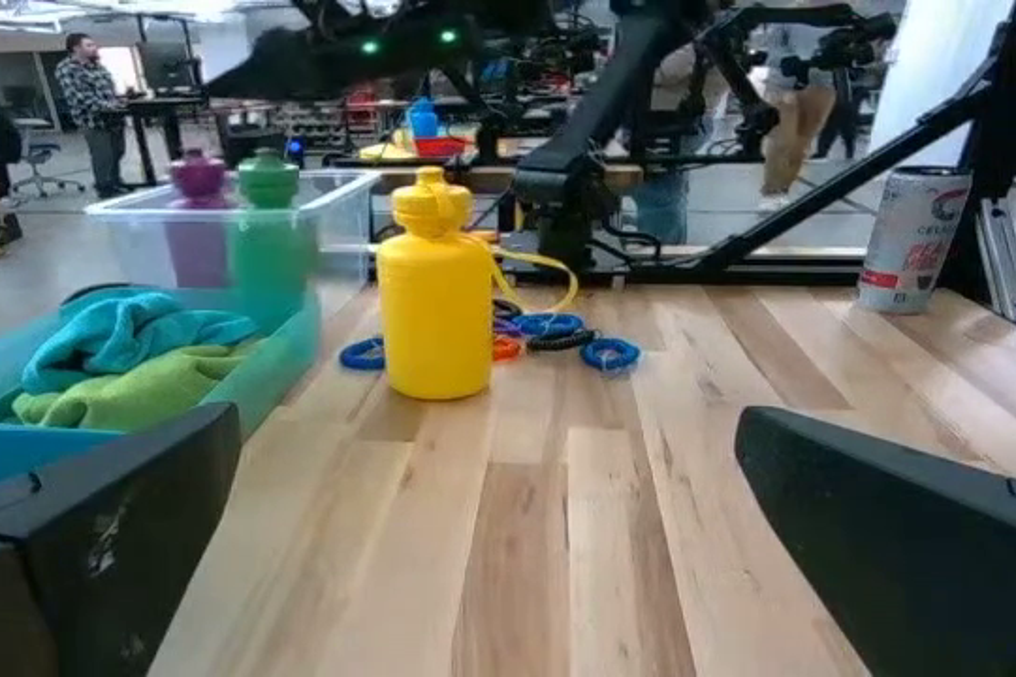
[request] How wide should I open the fingers to get around the yellow bottle? In millimeters, please. Answer in JSON.
[reply] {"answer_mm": 87}
[request] The white can length? In millimeters, please. Answer in JSON.
[reply] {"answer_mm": 147}
[request] Please, the length of the yellow bottle? In millimeters, please. Answer in JSON.
[reply] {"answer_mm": 181}
[request] How far does the camera sit from the white can? In millimeters, please. Answer in JSON.
[reply] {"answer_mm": 601}
[request] Estimate the distance between the camera and the lime-green cloth seen at column 132, row 401. In millimeters, please. Answer in JSON.
[reply] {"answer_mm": 398}
